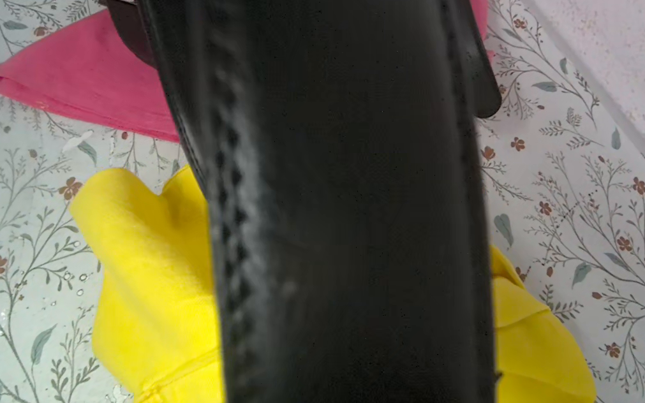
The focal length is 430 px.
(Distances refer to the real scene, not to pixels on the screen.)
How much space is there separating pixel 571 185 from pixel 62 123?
53.2 cm

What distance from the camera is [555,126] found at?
1.572 ft

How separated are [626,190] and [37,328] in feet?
1.927

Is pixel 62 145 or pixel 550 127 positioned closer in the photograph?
pixel 62 145

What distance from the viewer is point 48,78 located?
1.427 feet

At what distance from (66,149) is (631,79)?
25.35 inches

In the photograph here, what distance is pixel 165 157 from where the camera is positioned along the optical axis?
1.420 feet

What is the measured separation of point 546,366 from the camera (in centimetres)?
36.1

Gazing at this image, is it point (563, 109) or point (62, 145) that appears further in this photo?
point (563, 109)

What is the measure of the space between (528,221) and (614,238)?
0.319ft

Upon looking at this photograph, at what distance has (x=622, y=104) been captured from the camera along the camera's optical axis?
498mm

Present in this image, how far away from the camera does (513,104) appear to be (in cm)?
48.7

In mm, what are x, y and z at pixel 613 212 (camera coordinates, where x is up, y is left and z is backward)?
(-11, -323, -444)

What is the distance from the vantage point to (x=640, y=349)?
0.395 m

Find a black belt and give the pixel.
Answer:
(339, 192)

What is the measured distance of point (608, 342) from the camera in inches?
15.56

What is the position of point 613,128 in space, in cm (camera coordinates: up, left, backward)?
(8.3, -35.6, -48.4)
